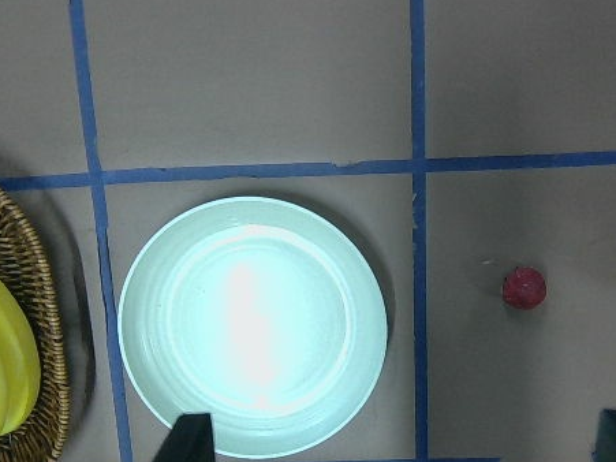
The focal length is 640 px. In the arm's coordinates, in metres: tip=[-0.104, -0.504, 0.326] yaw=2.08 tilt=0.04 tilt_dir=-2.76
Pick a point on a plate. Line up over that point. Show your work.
Plate: at (253, 325)
Where the gripper would land: (381, 253)
Gap right in the picture ≈ -0.098 m
Gap up in the picture ≈ -0.054 m
Picture right, in the arm's axes = (cos(yaw), sin(yaw)) = (cos(2.08), sin(2.08)) = (-0.487, 0.873)
Picture up, in the arm's axes = (-sin(yaw), cos(yaw)) = (-0.873, -0.487)
Move = gap right × picture right + gap up × picture up = -0.098 × (-0.487, 0.873) + (-0.054) × (-0.873, -0.487) = (0.095, -0.059) m
Target = tip + move = (-0.104, -0.504) + (0.095, -0.059) = (-0.009, -0.563) m
Distance to move = √(0.095² + (-0.059)²) = 0.112 m
Lined up before the move (within 0.02 m)? 0.112 ≥ 0.02, so no
